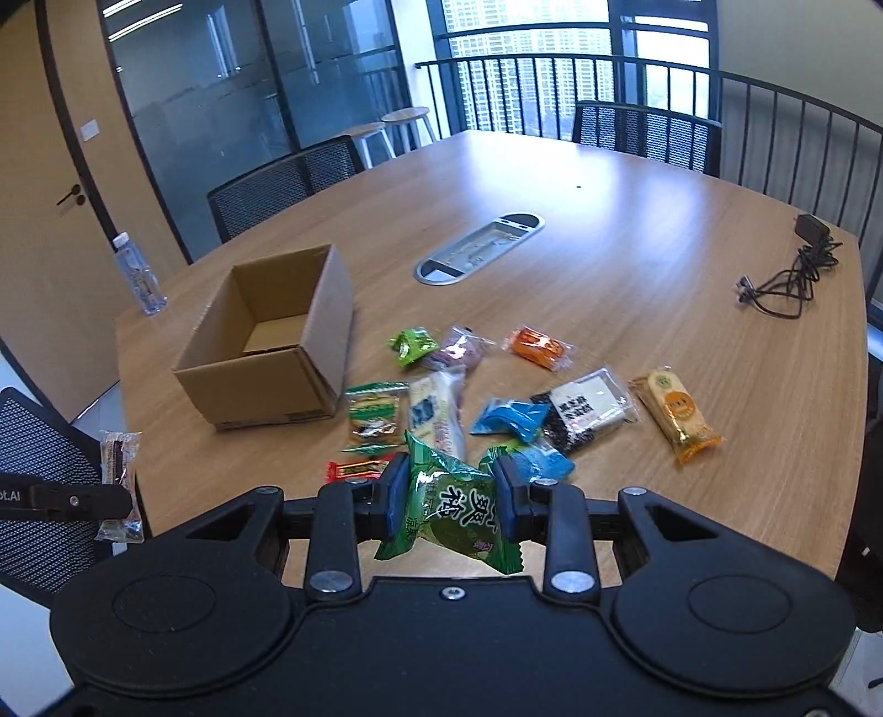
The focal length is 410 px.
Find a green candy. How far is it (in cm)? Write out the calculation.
Position in the image: (415, 342)
Opposite edges: (398, 352), (430, 334)
Size in pixels = √((430 − 398)² + (352 − 334)²) = 37 px
Physical size ≈ 4.0 cm
Depth = focal length × physical size / size in pixels = 410 × 4.0 / 37 = 44.3 cm
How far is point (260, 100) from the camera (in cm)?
173.4
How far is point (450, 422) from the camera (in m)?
0.35
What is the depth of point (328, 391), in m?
0.40
